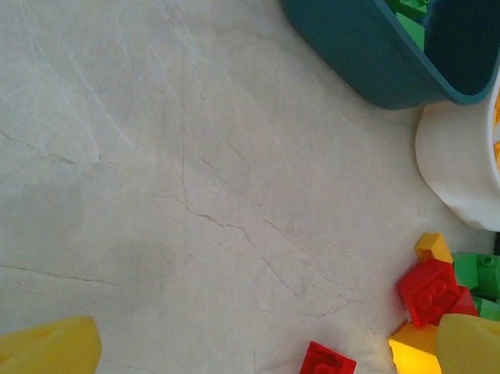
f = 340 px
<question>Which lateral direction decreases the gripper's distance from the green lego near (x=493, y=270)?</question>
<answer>Right.</answer>
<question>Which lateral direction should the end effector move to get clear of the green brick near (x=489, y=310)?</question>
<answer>Left.</answer>
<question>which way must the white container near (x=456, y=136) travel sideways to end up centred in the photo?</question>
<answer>Left.</answer>
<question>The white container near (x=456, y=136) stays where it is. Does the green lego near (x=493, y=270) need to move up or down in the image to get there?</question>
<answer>Up.</answer>
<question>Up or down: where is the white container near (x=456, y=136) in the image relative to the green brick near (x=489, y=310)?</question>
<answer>Up.</answer>
